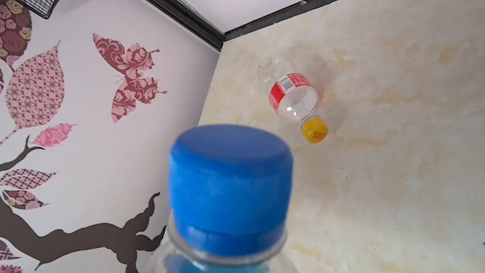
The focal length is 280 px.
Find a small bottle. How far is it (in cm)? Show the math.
Location: (291, 94)
Edge pixels: (277, 113), (311, 86)
Size in the image = √((311 - 277)² + (113 - 86)²) = 43 px
Real size ≈ 5.8 cm
Distance = focal length · real size / size in the image = 280 · 5.8 / 43 = 37.8 cm
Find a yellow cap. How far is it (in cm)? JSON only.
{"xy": [313, 128], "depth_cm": 35.9}
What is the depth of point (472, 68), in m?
0.28
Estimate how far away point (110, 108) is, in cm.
61.6
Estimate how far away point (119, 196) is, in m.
0.65
